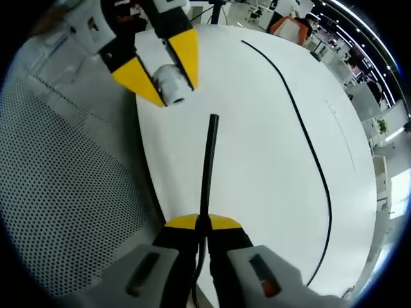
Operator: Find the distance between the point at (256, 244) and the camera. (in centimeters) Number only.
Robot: 15.9
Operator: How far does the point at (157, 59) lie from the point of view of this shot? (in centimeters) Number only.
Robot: 23.6
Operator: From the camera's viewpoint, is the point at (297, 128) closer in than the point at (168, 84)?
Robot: no
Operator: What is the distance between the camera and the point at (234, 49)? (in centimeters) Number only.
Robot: 29.0
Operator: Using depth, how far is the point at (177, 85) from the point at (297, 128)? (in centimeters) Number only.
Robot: 26.1
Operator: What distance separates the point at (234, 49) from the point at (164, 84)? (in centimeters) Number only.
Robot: 34.2
